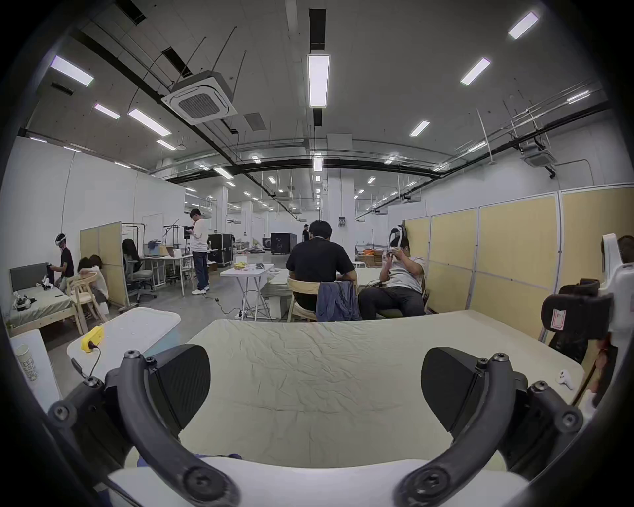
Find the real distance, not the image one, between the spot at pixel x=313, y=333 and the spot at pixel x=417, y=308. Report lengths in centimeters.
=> 86 cm
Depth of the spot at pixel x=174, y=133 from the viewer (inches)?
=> 177 in
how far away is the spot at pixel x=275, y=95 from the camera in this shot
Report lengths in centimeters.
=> 400 cm
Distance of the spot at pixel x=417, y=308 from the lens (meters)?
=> 1.31 m
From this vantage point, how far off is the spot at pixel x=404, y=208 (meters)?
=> 3.59 m
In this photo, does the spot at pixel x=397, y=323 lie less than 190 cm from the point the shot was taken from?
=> yes
